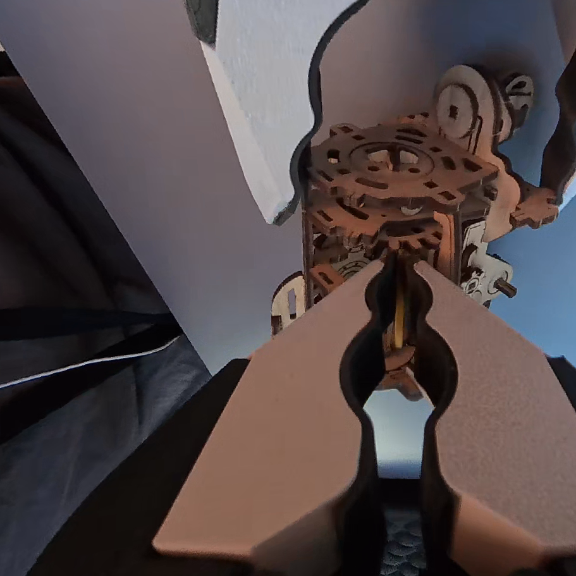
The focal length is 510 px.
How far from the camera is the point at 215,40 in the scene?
0.103 metres

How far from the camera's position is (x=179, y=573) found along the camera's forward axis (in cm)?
6.5

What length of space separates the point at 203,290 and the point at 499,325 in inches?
8.52

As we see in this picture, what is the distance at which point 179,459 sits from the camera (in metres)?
0.081

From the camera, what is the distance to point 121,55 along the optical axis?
0.797 feet

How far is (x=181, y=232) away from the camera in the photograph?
0.920 ft

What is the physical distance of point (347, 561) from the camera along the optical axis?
0.301 meters

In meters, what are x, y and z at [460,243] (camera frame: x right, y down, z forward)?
(0.048, -0.012, 0.132)

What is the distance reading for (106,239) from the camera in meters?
0.345

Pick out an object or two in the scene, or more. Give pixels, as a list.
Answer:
- thin yellow band (401, 316)

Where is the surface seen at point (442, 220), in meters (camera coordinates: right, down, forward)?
(0.042, -0.018, 0.131)

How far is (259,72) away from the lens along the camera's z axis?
0.351 feet
